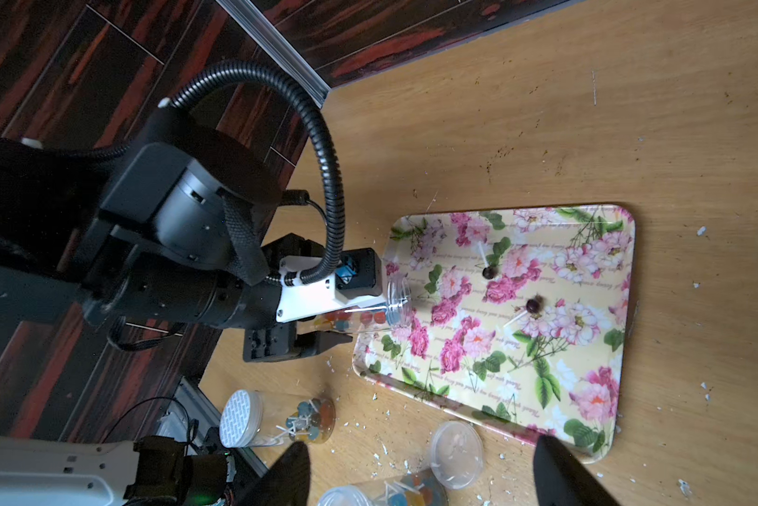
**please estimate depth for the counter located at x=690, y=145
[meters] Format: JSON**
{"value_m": 0.281}

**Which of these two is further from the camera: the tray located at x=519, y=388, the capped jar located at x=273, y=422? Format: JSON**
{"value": "capped jar"}

